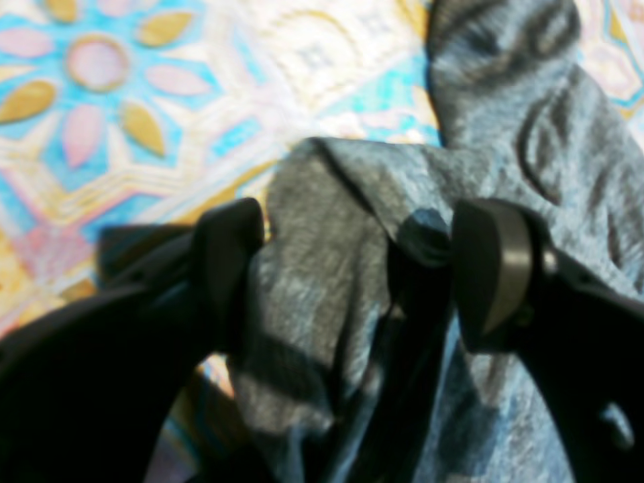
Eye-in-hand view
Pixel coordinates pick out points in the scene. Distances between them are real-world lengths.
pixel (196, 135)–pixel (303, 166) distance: 0.034 metres.
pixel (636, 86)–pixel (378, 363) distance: 0.189 metres.
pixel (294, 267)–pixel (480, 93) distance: 0.091 metres.
